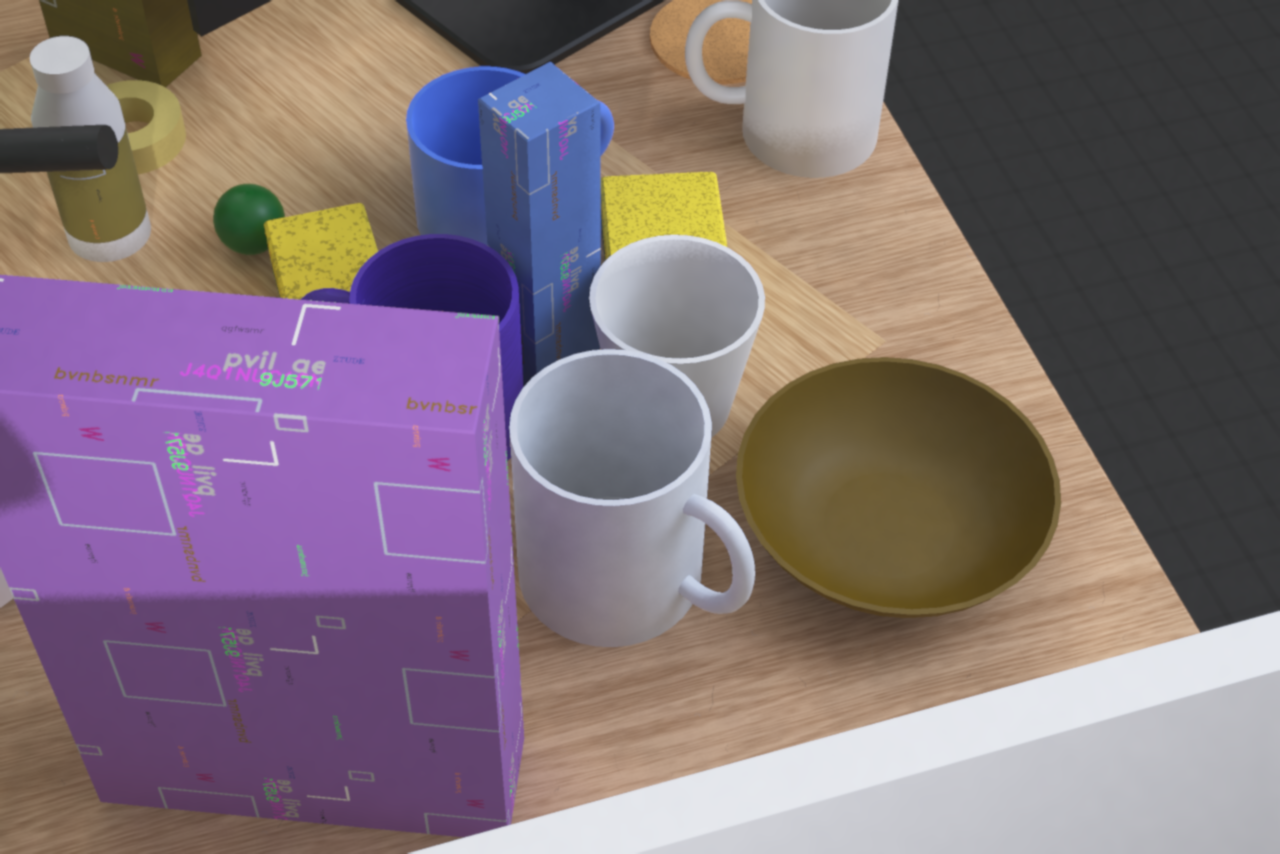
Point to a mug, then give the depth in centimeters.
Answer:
(617,454), 93.5 centimeters

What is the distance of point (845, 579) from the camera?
0.931 meters

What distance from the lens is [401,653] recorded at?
0.730 m

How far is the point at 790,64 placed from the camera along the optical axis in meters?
1.059

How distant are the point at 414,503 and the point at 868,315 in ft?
1.491

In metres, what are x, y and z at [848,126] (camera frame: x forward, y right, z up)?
(1.093, 0.120, 0.173)

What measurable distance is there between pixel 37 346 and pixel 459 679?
0.209 meters

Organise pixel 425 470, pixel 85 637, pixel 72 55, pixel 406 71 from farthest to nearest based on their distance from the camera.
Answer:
pixel 406 71
pixel 72 55
pixel 85 637
pixel 425 470

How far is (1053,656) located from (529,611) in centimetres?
25.3

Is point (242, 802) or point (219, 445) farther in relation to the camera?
point (242, 802)

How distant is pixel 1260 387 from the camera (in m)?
2.132

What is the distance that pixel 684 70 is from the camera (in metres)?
1.172

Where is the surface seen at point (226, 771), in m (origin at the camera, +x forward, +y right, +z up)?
(0.818, -0.179, -0.149)

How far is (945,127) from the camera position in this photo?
2399 millimetres

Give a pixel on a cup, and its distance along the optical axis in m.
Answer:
(682, 311), 0.999 m

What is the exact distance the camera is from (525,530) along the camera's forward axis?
873 millimetres

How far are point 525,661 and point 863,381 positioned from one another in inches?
9.02

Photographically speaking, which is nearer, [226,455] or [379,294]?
[226,455]

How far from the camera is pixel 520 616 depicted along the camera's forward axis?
3.017 ft
